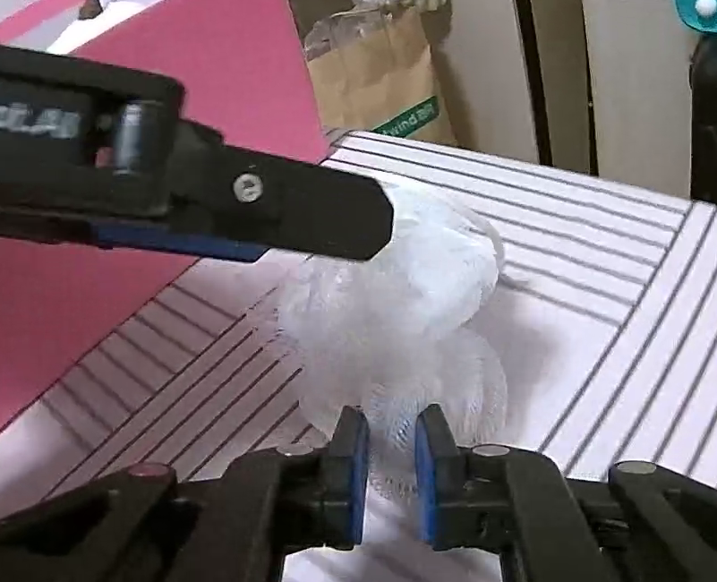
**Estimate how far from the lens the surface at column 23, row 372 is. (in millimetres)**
It's 238 mm away.

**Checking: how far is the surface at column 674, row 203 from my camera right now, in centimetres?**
Roughly 24.0 cm.

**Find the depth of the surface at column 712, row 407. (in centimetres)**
Its depth is about 17.0 cm.

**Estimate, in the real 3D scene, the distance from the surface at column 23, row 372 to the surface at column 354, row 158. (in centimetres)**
About 18.3 cm, straight-line.

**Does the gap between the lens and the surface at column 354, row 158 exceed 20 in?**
No

